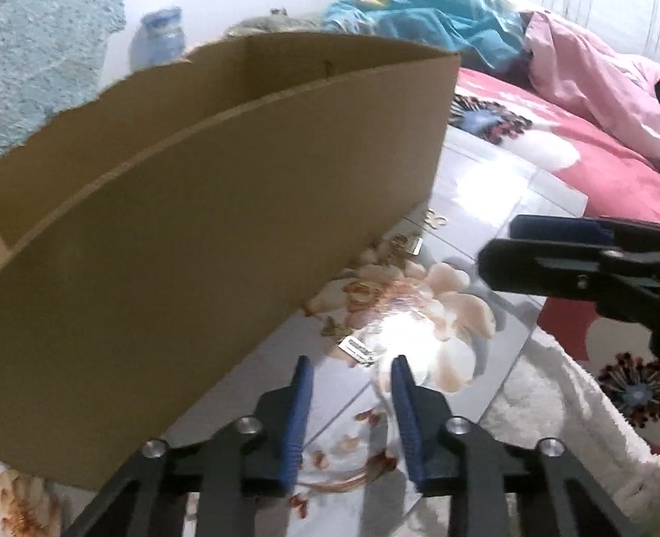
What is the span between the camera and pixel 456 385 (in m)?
0.134

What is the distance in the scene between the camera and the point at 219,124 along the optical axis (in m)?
0.070

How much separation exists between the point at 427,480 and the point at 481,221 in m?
0.193

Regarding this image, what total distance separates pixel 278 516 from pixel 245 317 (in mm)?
85

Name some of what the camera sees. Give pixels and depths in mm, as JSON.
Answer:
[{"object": "open brown cardboard box", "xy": [183, 232], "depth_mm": 81}]

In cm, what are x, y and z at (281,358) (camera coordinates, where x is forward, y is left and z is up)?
(14.7, 2.4, -4.3)

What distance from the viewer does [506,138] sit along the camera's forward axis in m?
0.271

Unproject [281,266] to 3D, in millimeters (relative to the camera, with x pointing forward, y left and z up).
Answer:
(129, 20, 1)

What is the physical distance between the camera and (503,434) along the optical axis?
4.71 inches

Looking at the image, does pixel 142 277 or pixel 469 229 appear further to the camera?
pixel 469 229

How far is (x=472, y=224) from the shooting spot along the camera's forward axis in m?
0.209

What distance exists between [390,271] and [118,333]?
145mm

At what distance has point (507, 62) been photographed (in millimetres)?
444

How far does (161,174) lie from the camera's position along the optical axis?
65mm

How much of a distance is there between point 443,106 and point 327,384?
6.61 inches

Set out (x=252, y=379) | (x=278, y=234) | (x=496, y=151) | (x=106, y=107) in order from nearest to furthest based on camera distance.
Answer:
(x=278, y=234) → (x=252, y=379) → (x=106, y=107) → (x=496, y=151)

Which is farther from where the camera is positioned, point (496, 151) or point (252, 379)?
point (496, 151)

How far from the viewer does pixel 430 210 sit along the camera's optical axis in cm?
21.9
